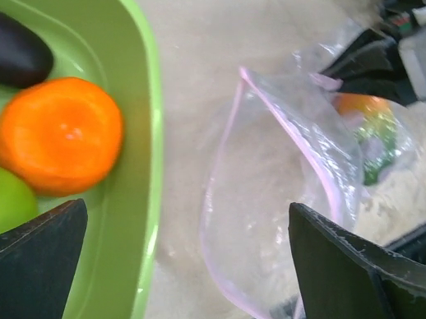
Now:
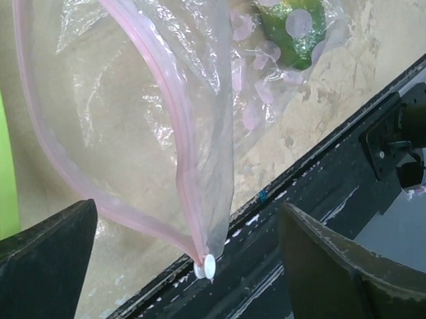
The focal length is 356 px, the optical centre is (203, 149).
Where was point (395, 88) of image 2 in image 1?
out of view
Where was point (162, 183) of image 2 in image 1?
[234, 260]
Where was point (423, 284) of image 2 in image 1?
on the gripper
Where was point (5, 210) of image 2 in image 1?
[145, 263]
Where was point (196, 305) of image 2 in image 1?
out of view
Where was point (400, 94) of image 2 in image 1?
out of view
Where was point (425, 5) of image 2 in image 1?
out of view
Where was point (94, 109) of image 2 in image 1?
[197, 190]
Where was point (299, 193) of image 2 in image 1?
hidden
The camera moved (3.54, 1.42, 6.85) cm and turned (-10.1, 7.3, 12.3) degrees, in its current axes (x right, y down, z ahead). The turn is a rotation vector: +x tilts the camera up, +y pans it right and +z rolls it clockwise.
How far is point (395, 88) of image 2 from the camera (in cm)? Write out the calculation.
Match in image 1: out of view, so can't triangulate
Depth ≈ 52.0 cm
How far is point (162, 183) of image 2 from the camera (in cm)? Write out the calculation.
Match in image 1: (234, 260)
Lens distortion: small
With the camera's turn undone = (234, 260) rotated by (10.1, -7.3, -12.3) degrees = (204, 190)
Disparity in x = 204 − 162 = 42 px
Pixels from centre = 204 − 203 = 1 px
Depth = (focal length × move right − pixels from centre × move ahead) / disparity = (356 × 3.54 − 1 × 6.85) / 42 = (1260.24 − 6.85) / 42 = 1253.39 / 42 = 29.8 cm
